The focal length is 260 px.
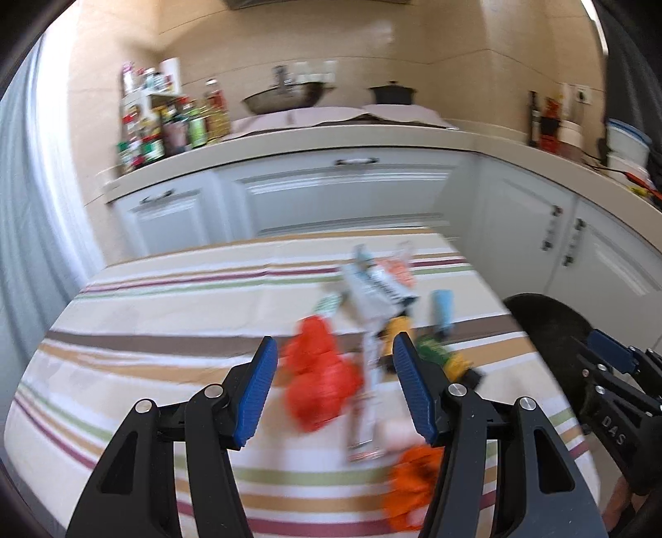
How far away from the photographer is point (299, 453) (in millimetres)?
153

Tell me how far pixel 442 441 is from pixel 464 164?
2.766 feet

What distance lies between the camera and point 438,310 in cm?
25.7

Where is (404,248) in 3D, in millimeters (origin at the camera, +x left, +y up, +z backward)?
(-92, 39, -325)

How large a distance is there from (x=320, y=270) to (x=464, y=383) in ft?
0.779

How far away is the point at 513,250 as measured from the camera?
60.8cm

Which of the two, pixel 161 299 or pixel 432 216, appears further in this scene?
pixel 432 216

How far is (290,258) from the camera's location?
0.381 meters

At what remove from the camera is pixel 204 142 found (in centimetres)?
75.4

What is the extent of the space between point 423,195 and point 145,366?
803 millimetres

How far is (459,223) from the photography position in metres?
0.814

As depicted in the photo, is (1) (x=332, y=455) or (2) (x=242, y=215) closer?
(1) (x=332, y=455)

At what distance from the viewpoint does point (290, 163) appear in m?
0.630

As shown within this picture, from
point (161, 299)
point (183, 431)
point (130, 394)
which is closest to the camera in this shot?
point (183, 431)

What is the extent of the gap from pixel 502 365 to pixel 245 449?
239 mm

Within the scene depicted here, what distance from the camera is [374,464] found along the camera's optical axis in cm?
14.3

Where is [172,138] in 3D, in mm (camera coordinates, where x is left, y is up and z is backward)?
(509, 438, -584)

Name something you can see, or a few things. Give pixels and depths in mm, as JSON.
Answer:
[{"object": "striped tabletop", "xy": [166, 315], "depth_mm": 285}, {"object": "crumpled red plastic bag", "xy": [319, 379], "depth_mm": 166}]
